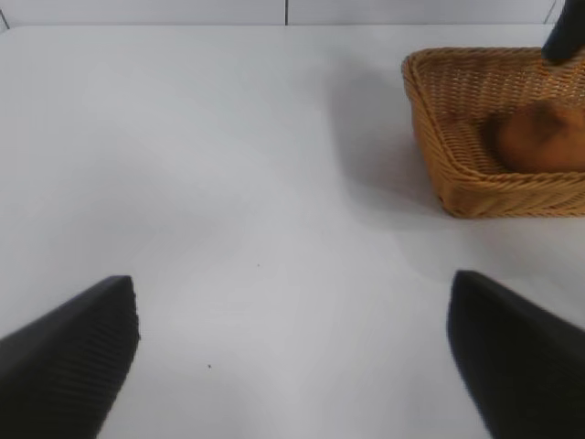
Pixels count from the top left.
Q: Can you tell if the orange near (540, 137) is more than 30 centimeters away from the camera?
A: Yes
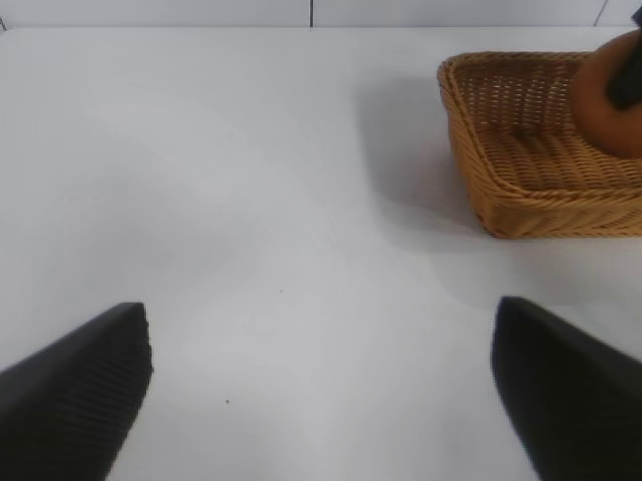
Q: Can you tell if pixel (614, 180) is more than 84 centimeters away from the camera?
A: No
